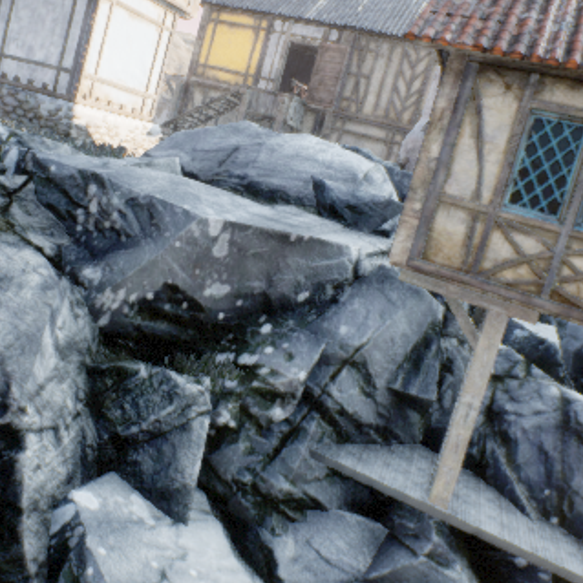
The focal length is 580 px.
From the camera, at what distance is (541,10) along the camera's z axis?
768 cm

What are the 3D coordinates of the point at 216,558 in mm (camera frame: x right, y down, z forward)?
(-1023, 3355, 8124)

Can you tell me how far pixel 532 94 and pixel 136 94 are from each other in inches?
379

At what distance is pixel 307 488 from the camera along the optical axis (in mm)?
9385

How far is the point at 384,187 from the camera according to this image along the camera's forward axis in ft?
36.5

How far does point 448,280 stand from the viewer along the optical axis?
8363 mm

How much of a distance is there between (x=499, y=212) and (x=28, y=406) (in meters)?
6.27

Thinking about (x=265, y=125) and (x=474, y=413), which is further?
(x=265, y=125)

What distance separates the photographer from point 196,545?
794cm

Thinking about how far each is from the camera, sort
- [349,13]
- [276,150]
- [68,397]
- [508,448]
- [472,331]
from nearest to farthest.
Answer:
1. [68,397]
2. [472,331]
3. [508,448]
4. [276,150]
5. [349,13]

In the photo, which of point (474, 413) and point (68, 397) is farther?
point (474, 413)

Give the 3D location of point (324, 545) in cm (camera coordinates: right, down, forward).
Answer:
(40, 361, 938)

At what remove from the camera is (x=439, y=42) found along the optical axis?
744cm

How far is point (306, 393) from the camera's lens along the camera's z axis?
922cm

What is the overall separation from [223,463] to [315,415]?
1507 millimetres

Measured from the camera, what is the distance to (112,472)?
7697 millimetres

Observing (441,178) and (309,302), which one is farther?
(309,302)

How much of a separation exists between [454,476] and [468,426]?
72cm

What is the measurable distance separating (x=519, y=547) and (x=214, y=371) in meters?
4.53

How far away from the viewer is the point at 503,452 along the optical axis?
10308 mm

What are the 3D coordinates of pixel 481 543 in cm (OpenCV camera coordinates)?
(267, 355, 962)

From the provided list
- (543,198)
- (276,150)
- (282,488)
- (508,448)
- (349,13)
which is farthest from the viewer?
(349,13)

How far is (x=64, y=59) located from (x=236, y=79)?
9994mm
